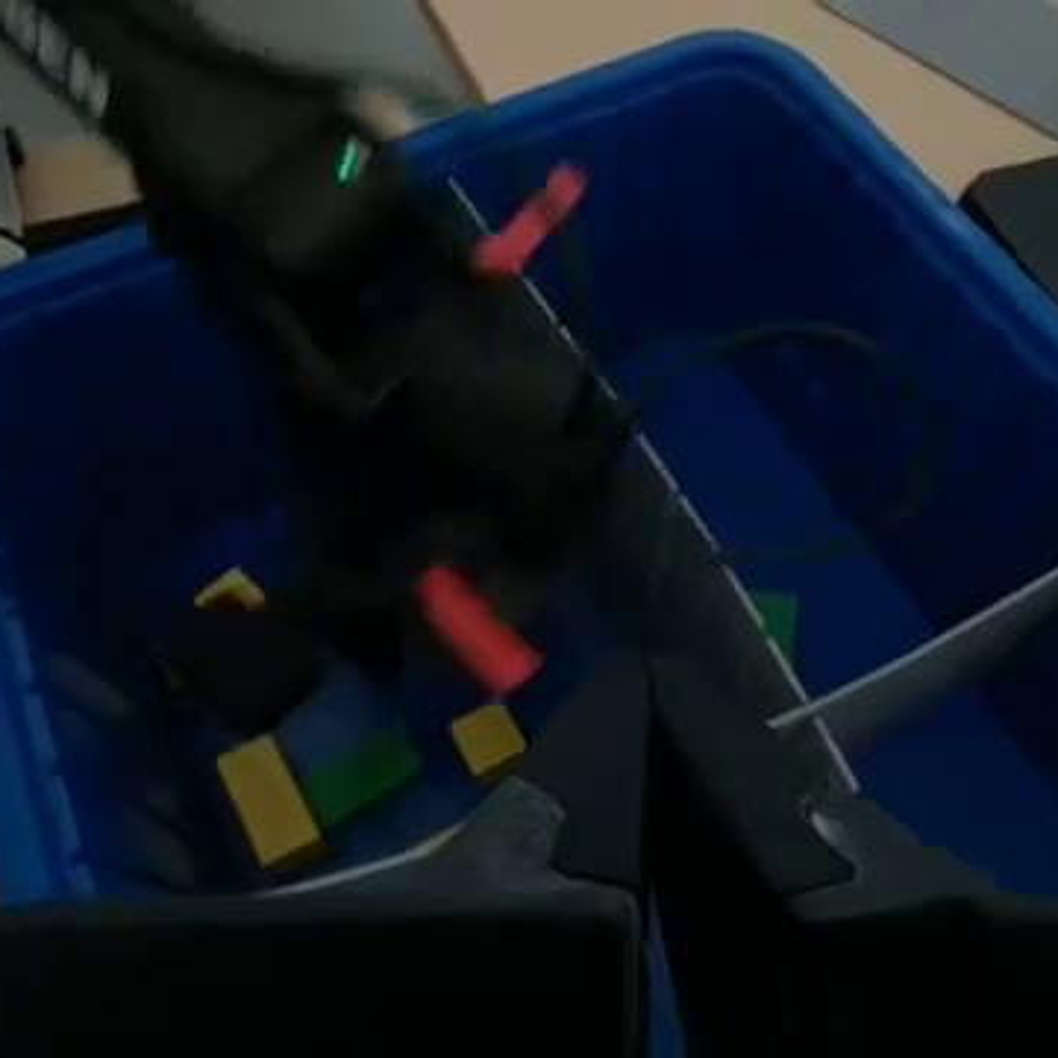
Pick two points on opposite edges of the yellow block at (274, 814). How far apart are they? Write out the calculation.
Physical span ≈ 6.0 cm
Endpoints: (244, 747), (296, 862)
Span in pixels = √((296 − 244)² + (862 − 747)²) = 126 px
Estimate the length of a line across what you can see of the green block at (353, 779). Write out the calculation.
Physical span ≈ 5.8 cm
Endpoints: (308, 807), (411, 745)
Span in pixels = √((411 − 308)² + (807 − 745)²) = 120 px
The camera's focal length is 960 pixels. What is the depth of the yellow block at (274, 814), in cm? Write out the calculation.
Distance = focal length × physical span / span in pixels = 960 × 6.0 / 126 = 45.7 cm
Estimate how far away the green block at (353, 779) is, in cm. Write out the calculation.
Distance = focal length × physical span / span in pixels = 960 × 5.8 / 120 = 46.4 cm
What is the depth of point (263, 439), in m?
0.514
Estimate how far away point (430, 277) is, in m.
0.331
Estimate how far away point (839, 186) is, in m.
0.473
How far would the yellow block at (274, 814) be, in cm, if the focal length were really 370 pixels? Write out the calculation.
Distance = focal length × physical span / span in pixels = 370 × 6.0 / 126 = 17.6 cm
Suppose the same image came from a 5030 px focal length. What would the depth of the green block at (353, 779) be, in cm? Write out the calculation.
Distance = focal length × physical span / span in pixels = 5030 × 5.8 / 120 = 243.1 cm
